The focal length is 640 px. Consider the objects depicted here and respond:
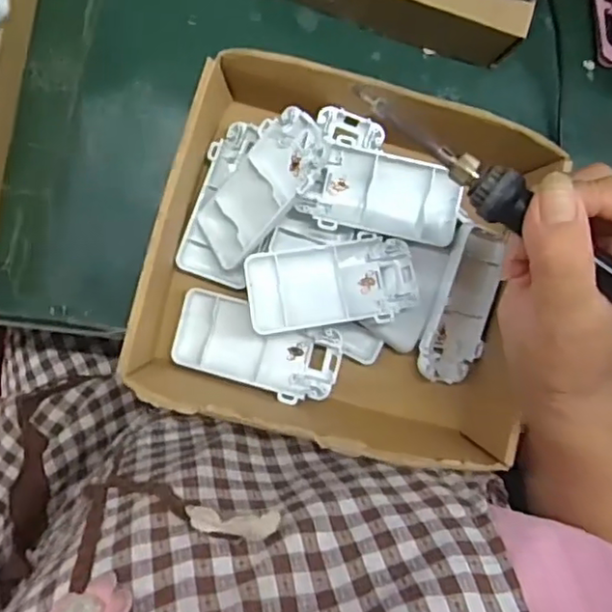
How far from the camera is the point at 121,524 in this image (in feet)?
0.992

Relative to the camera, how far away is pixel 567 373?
271mm

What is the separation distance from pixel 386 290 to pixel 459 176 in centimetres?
12.2

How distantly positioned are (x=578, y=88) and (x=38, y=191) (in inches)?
14.01

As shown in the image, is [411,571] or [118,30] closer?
[411,571]

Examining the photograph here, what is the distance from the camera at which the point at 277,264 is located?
0.366 metres

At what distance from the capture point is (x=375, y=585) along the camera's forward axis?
0.274 metres

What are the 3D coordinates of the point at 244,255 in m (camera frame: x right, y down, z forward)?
(-0.034, -0.031, 0.355)

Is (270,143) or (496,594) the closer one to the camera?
(496,594)

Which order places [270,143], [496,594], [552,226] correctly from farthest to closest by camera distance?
[270,143]
[496,594]
[552,226]

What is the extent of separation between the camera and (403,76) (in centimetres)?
40.2

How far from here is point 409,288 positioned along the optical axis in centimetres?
36.6

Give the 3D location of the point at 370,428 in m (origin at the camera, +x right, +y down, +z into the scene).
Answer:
(0.041, 0.072, 0.412)

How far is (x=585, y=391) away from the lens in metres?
0.290

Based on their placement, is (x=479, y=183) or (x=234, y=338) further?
(x=234, y=338)

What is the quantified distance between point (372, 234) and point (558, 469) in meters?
0.157

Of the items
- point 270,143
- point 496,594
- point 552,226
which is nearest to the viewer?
point 552,226

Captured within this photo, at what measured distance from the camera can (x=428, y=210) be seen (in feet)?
1.187

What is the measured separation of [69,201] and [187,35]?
127mm

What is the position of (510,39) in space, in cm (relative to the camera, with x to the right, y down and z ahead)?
(12.3, -16.2, 36.0)

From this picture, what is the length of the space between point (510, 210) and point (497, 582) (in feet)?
0.489

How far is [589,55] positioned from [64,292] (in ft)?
1.239

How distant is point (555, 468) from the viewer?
1.126ft
